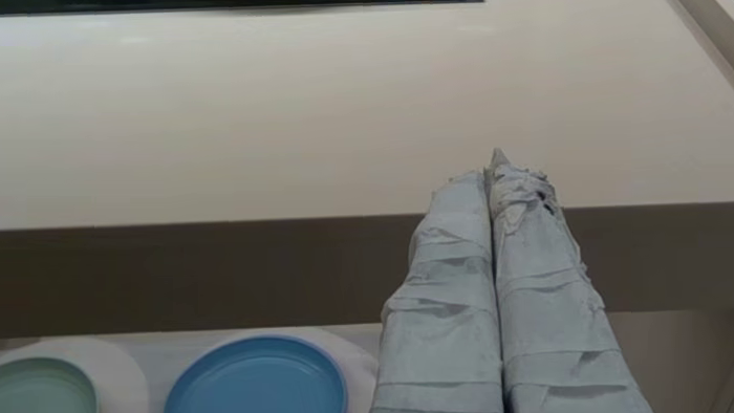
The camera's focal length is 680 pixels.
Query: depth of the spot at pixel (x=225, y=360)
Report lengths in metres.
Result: 0.788 metres
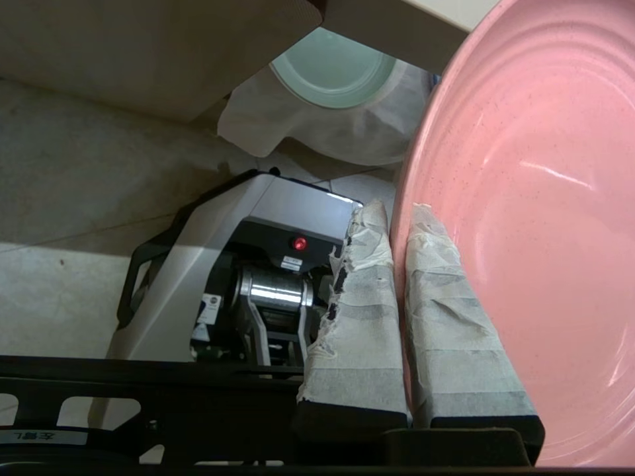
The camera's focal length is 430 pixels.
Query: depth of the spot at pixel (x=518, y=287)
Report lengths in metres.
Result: 0.159 metres
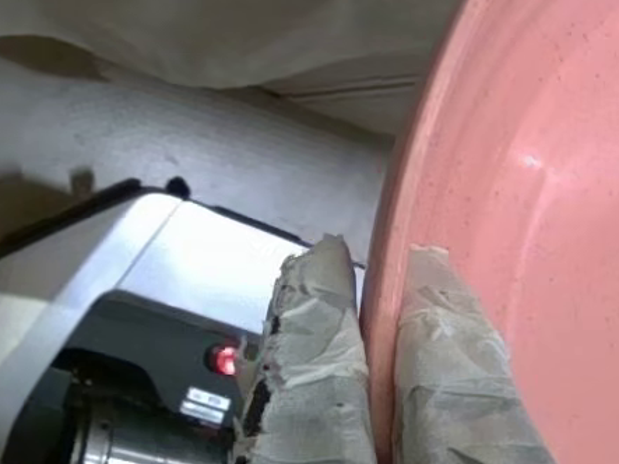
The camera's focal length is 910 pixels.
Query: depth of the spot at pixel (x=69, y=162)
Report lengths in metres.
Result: 0.991 metres
